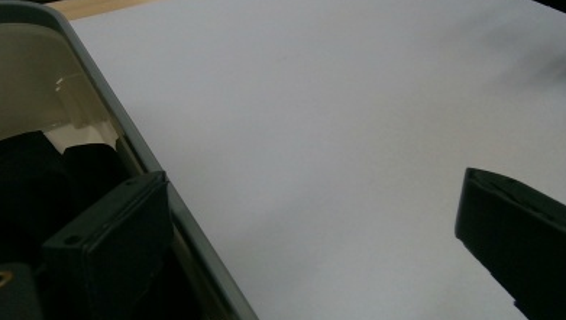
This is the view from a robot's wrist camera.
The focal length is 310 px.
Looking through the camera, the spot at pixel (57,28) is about 17.4 centimeters away.
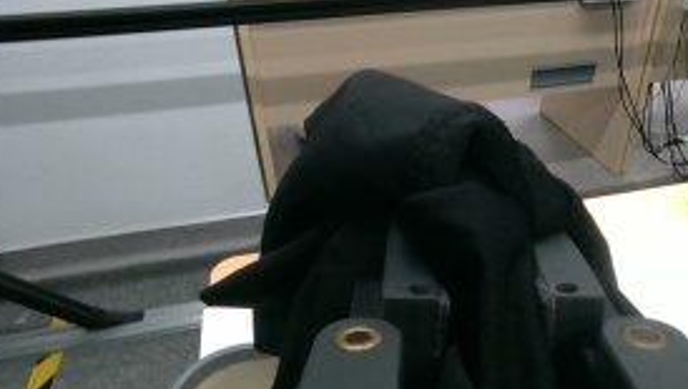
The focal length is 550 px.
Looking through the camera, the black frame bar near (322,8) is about 106.7 centimeters away.
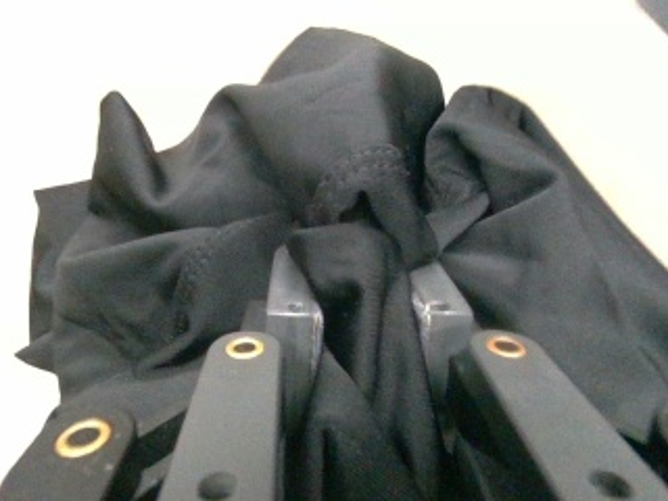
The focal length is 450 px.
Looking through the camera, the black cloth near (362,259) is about 8.7 centimeters away.
